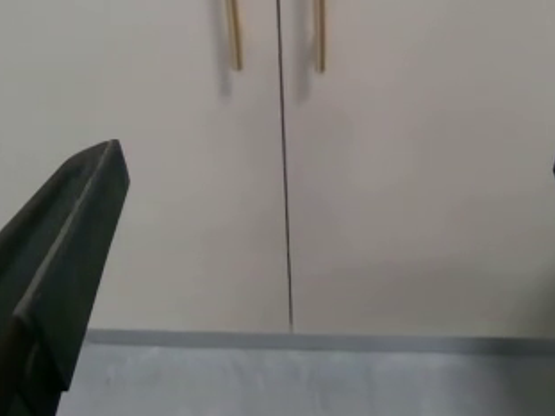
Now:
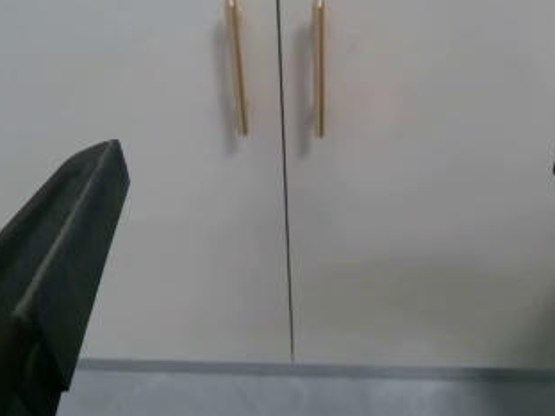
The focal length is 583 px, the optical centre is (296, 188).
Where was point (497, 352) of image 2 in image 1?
[507, 321]
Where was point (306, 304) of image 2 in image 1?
[305, 267]
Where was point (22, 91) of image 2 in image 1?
out of view
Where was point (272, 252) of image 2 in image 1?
[269, 209]
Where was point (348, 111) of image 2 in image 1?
[351, 45]
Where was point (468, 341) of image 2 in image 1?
[477, 310]
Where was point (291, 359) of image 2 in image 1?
[290, 329]
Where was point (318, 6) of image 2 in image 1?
out of view
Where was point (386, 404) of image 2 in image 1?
[390, 379]
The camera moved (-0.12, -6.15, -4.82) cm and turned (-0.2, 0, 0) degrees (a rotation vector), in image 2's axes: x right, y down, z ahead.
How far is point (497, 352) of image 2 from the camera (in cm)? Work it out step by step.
In image 1: (507, 321)
Lens distortion: small
Corrected for the turn = (507, 321) rotated by (0.2, 0, 0) degrees = (507, 319)
Shift in y = 319 - 352 = -33 px
Pixels from centre = 319 - 188 = 131 px
Depth = (focal length * move down - pixels from centre * move ahead) / shift = (583 * (-6.15) - 131 * (-4.82)) / (-33) = (-3585.45 - (-631.42)) / (-33) = -2954.03 / (-33) = 89.5 cm
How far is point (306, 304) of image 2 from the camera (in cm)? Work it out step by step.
In image 1: (305, 267)
Lens distortion: small
Corrected for the turn = (305, 267) rotated by (0.2, 0, 0) degrees = (305, 265)
Shift in y = 265 - 304 = -39 px
Pixels from centre = 265 - 188 = 77 px
Depth = (focal length * move down - pixels from centre * move ahead) / shift = (583 * (-6.15) - 77 * (-4.82)) / (-39) = (-3585.45 - (-371.14)) / (-39) = -3214.31 / (-39) = 82.4 cm
